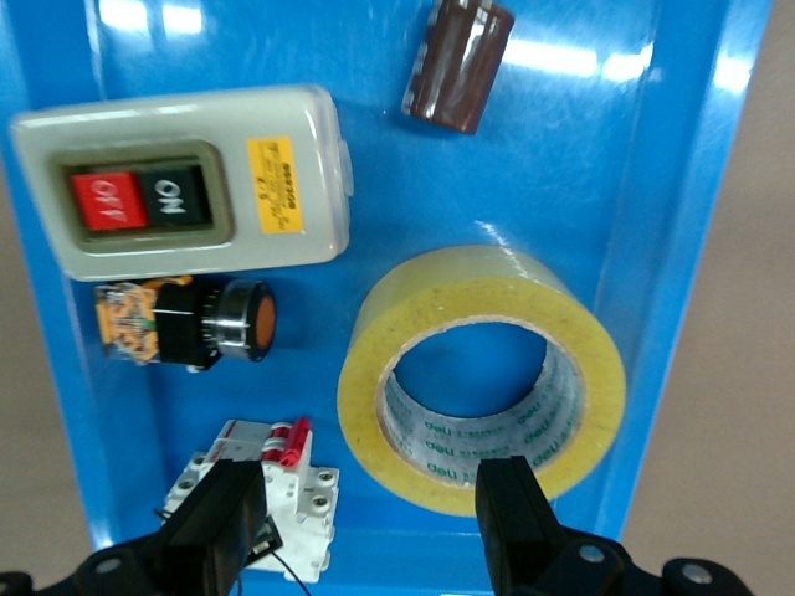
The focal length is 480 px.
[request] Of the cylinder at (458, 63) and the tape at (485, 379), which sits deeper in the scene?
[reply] I'd go with the tape.
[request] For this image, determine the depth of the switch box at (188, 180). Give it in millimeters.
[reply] It's about 151 mm away.
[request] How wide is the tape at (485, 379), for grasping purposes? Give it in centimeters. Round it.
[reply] Close to 12 cm.
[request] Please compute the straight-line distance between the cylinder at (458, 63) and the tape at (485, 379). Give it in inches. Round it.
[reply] Best guess: 6 in.
